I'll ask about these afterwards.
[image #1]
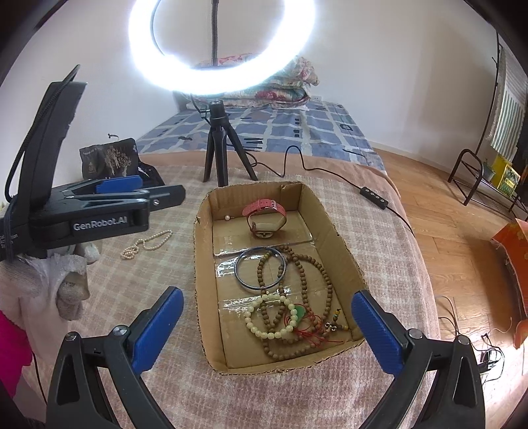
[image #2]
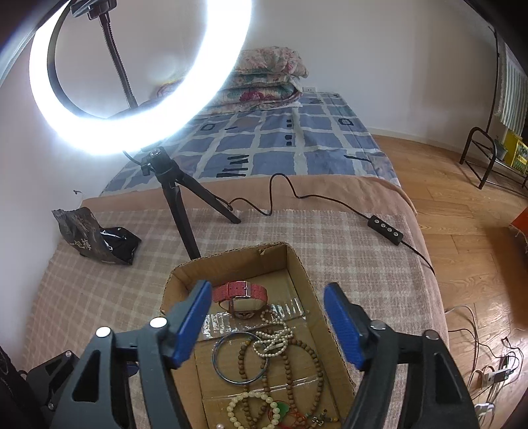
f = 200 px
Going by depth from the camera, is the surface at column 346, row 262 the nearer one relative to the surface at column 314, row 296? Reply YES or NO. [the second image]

NO

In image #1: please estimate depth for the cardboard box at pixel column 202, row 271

0.230 metres

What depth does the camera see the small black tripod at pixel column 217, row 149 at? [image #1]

0.321 metres

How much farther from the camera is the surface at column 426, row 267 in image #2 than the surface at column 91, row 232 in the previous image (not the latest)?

0.177 metres

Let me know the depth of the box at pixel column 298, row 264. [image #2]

0.237 metres

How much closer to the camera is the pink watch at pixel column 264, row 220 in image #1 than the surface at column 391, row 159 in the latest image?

0.733 metres

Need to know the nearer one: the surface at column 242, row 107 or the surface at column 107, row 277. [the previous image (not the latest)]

the surface at column 107, row 277

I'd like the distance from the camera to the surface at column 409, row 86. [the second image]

0.903 metres

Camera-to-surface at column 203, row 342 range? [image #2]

0.233 metres

